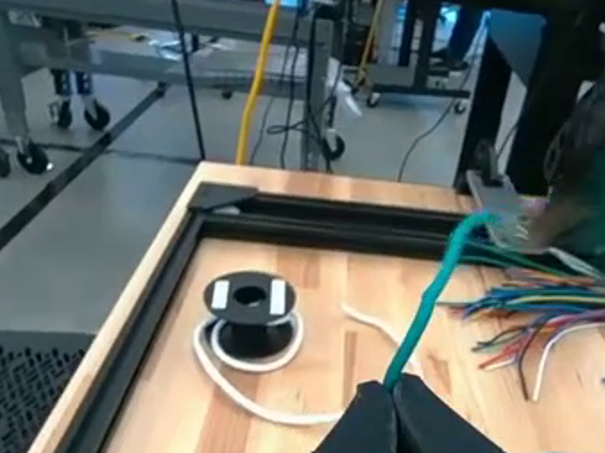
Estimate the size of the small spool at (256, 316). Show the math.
Real span ≈ 5.3 cm
Endpoints: (213, 316), (289, 316)
Span in the image = 289 - 213 = 76 px
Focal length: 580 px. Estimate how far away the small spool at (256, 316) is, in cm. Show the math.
Depth = focal length * real span / span in the image = 580 * 5.3 / 76 = 40.4 cm
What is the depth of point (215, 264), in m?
0.520
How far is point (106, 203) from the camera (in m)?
2.168
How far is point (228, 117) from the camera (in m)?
2.997
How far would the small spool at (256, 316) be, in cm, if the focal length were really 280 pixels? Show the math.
Depth = focal length * real span / span in the image = 280 * 5.3 / 76 = 19.5 cm
